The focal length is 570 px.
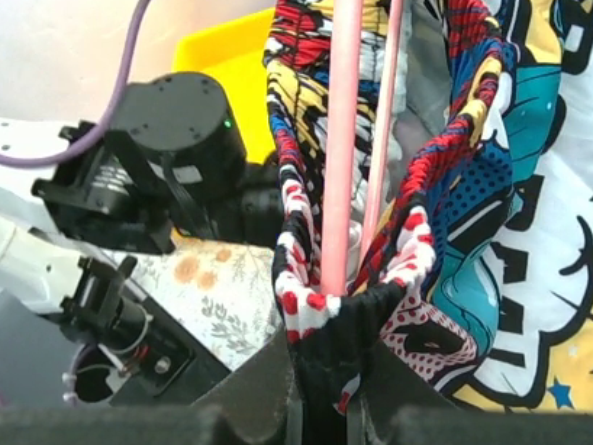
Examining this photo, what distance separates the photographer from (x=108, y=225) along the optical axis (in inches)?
14.78

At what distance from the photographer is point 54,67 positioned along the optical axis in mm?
834

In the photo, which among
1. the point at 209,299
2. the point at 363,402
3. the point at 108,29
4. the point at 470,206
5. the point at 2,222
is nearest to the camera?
the point at 363,402

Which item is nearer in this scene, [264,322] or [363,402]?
[363,402]

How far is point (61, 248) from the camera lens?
0.602m

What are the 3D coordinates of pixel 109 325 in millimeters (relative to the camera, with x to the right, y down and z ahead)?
(-211, 117, 656)

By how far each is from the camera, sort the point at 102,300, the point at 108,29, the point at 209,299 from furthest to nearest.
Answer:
the point at 108,29, the point at 209,299, the point at 102,300

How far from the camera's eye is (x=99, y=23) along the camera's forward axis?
851mm

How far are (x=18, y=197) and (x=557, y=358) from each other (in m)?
0.336

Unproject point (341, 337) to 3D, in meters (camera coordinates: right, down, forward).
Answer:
(0.007, 0.017, 0.086)

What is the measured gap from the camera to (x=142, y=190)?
36.5 cm

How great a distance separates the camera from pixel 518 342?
0.169m

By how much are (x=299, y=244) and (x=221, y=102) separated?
0.745 feet

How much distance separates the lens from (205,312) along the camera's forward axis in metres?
0.708

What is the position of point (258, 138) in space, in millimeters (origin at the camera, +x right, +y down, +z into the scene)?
(-53, -121, 835)

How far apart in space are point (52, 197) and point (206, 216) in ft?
0.327

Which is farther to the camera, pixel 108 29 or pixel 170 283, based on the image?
pixel 108 29

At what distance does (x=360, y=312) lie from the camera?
0.085 meters

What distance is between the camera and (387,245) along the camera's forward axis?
10.2 centimetres

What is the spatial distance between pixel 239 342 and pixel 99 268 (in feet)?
0.580

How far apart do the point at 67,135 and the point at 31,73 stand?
1.631ft

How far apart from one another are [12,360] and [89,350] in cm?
14.8

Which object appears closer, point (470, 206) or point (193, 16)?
point (470, 206)
